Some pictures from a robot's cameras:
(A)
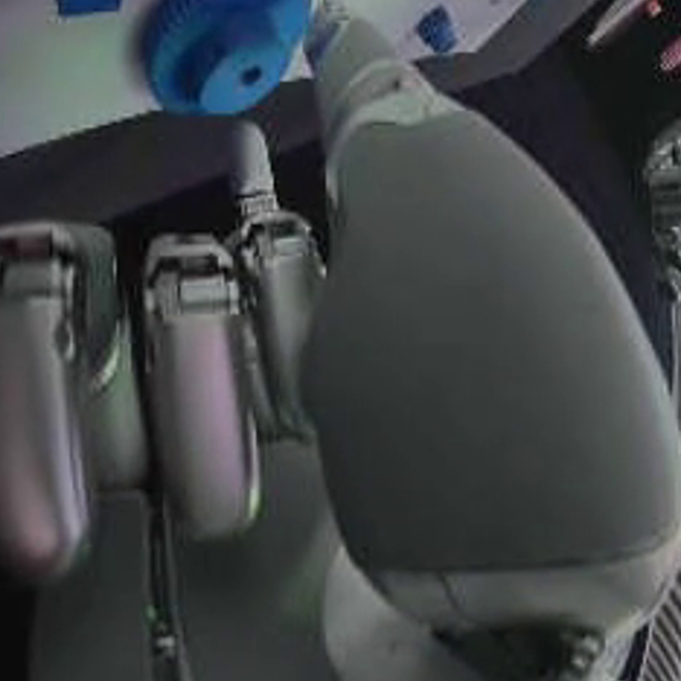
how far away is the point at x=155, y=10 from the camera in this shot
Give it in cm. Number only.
9
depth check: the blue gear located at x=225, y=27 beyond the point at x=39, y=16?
Yes.
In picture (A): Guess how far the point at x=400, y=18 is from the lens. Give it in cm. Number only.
18
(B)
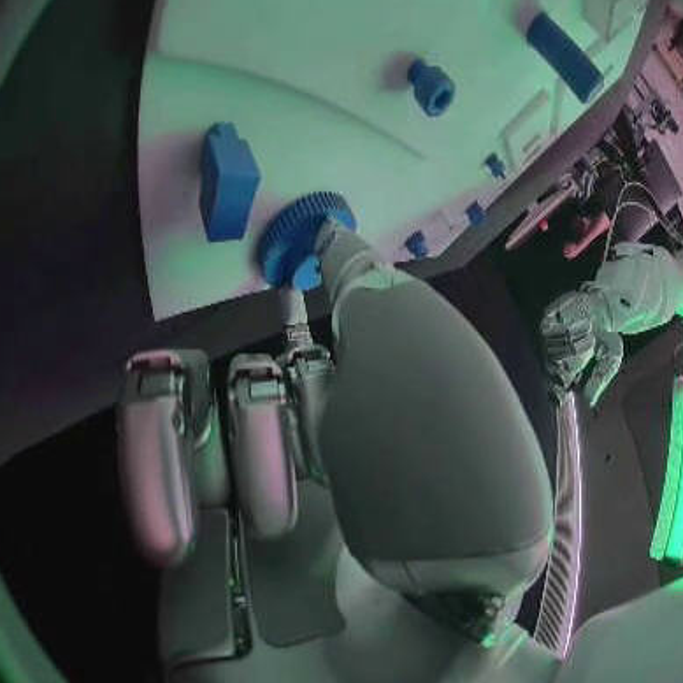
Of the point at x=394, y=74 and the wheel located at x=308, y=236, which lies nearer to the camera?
point at x=394, y=74
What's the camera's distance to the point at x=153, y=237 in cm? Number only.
8
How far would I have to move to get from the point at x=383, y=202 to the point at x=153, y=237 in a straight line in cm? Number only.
14
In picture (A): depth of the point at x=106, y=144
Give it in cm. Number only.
14
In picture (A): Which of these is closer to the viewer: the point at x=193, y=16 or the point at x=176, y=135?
point at x=193, y=16
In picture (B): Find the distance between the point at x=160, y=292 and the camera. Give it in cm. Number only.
10
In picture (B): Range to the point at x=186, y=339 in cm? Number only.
16
